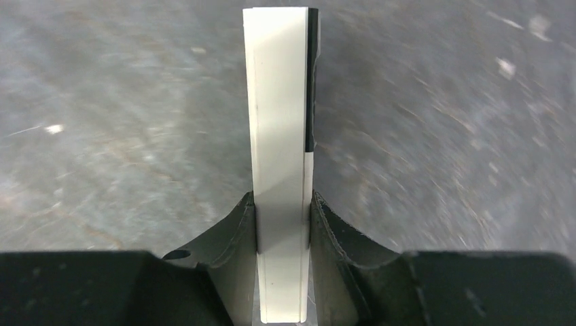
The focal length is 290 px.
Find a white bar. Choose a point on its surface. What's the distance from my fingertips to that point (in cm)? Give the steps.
Where the fingertips would meet: at (283, 197), depth ≈ 14.9 cm
White bar: at (274, 25), depth ≈ 9.7 cm
Forward = object depth − fingertip depth = 9.7 − 14.9 = -5.2 cm
Right of the fingertips ≈ -0.3 cm
Down from the fingertips ≈ -6.3 cm
Total distance = √(forward² + right² + down²) = √((-5.2)² + (-0.3)² + (-6.3)²) = 8.2 cm
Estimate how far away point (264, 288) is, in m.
0.147
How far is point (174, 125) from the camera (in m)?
0.141
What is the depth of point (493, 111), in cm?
17.5
